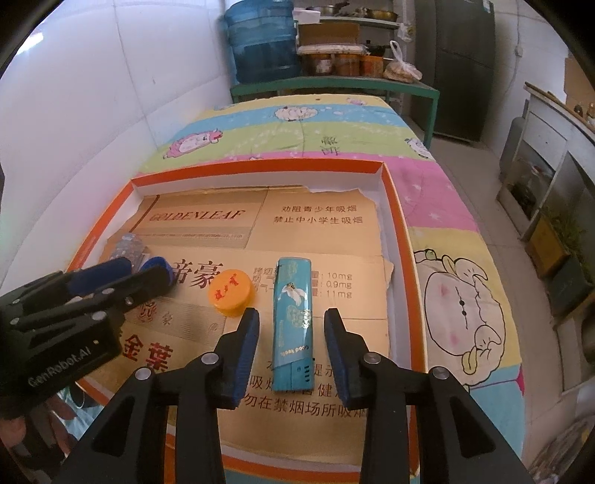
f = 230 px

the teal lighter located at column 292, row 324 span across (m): 0.022
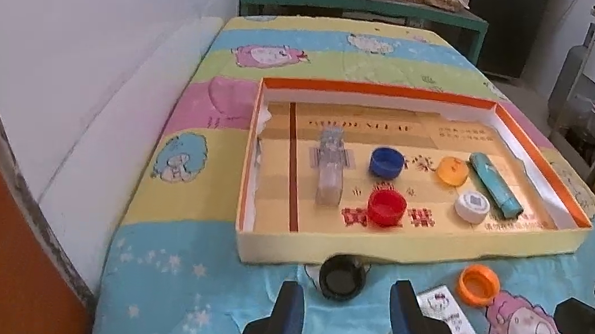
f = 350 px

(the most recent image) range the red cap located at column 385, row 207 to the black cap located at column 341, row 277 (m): 0.082
